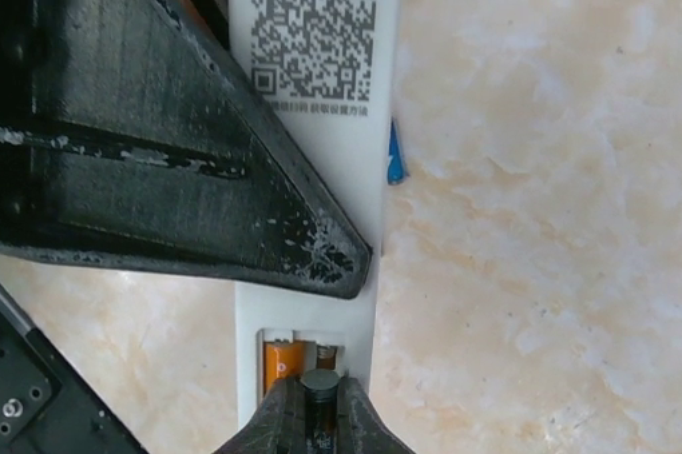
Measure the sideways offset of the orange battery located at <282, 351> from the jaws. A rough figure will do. left: 1 centimetre
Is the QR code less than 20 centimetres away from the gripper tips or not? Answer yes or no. yes
